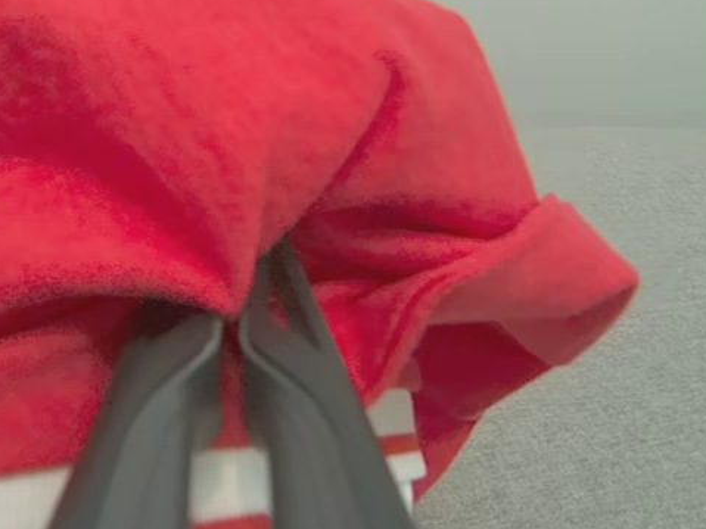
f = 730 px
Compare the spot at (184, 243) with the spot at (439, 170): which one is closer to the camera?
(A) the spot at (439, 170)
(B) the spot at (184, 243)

B

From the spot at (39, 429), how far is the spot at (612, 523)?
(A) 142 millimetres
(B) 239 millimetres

B

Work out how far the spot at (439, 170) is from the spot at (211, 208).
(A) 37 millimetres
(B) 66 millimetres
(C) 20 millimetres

A

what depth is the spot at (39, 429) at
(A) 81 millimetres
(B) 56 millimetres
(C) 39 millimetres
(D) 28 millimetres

A

